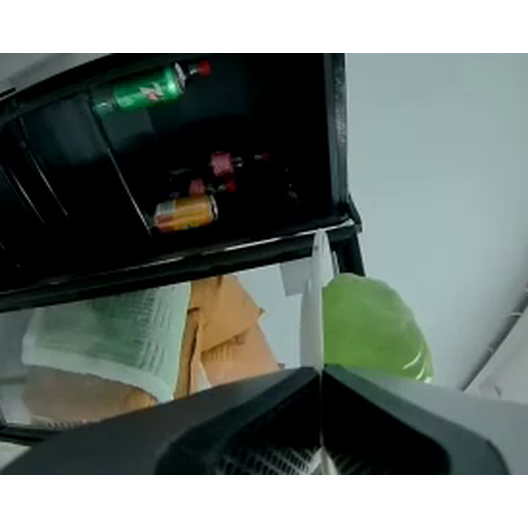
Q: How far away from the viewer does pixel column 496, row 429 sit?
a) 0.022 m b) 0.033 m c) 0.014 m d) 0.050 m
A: d)
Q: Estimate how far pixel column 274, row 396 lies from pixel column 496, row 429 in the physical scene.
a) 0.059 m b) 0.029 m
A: a)
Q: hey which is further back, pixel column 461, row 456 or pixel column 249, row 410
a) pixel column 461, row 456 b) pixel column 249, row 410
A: b)
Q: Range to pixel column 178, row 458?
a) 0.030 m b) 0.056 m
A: b)
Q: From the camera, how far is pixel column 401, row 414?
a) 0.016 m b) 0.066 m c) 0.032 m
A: b)
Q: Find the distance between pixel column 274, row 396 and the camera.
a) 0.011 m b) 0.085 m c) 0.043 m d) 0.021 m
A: b)
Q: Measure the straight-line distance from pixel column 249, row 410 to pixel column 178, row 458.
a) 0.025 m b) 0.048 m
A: a)
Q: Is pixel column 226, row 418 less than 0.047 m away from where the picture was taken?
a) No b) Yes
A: a)
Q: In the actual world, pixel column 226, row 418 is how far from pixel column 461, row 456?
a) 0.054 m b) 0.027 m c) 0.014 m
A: a)
